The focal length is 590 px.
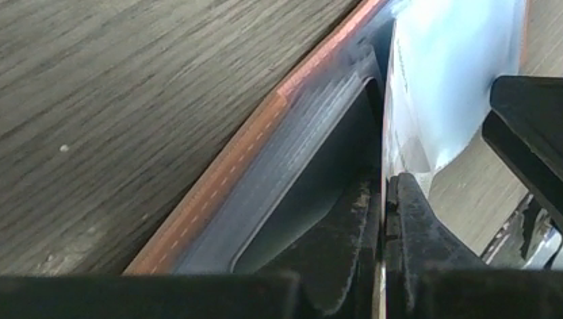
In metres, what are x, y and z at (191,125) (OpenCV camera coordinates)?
(-0.016, -0.007, 0.116)

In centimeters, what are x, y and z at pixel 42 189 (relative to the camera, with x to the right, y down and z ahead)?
(-3.6, 0.4, 9.9)

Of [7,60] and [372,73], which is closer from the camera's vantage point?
[7,60]

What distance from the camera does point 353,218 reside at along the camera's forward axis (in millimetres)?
102

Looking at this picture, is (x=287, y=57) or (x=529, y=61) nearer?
(x=287, y=57)

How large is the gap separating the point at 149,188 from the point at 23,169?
2.5 centimetres

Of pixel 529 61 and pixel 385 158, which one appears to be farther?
pixel 529 61

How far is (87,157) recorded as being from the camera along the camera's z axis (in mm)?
102

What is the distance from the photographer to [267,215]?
132mm

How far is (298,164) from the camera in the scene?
0.132m

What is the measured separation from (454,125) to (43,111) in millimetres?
141

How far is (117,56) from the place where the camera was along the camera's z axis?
0.096 m

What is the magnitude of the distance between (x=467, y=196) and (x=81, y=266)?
7.86 inches

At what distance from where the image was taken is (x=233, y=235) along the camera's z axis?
0.129m

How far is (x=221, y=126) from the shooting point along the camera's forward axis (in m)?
0.121

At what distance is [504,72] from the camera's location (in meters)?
0.204

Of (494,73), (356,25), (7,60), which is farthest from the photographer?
(494,73)

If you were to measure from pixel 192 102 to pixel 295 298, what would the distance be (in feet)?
0.256

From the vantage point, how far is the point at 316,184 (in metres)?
0.139

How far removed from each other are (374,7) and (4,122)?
0.082 m

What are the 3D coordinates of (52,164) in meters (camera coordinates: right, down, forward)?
(-0.035, 0.000, 0.098)

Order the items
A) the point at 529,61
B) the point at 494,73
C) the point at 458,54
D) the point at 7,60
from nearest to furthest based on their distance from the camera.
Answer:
the point at 7,60
the point at 458,54
the point at 494,73
the point at 529,61

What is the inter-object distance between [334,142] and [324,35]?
0.025m
